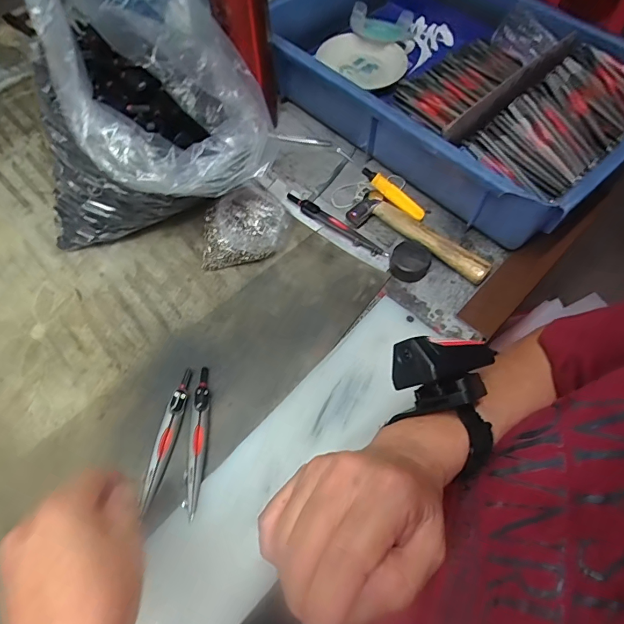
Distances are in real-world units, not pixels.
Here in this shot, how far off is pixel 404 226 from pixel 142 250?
0.285 m

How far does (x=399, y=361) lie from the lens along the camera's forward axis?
0.877 feet

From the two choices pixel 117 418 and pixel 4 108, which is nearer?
pixel 117 418

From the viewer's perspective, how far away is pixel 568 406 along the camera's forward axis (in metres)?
0.231

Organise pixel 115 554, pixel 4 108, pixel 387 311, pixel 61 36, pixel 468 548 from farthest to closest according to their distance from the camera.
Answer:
pixel 4 108, pixel 387 311, pixel 61 36, pixel 468 548, pixel 115 554

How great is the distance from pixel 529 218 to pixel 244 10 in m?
0.352

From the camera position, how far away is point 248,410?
0.379 metres

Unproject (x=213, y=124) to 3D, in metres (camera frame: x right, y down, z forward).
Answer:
(-0.095, -0.176, 0.421)

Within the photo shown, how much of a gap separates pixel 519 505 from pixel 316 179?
416mm

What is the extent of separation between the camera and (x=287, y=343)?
1.365 ft

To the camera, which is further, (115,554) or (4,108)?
(4,108)

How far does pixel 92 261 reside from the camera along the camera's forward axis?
17.90 inches

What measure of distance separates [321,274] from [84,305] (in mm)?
246

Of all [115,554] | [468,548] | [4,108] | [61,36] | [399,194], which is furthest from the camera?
[4,108]

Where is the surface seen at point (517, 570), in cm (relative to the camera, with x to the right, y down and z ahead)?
(10.4, 13.1, 21.2)

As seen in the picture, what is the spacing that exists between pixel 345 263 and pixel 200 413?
21.9cm

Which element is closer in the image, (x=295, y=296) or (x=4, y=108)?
(x=295, y=296)

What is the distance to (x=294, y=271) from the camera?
1.512 ft

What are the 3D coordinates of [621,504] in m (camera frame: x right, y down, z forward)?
(0.135, 0.085, 0.189)

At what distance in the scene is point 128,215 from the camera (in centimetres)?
43.9

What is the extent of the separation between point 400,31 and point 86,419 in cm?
66.7

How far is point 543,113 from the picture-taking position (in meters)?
0.495

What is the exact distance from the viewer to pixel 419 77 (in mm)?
589
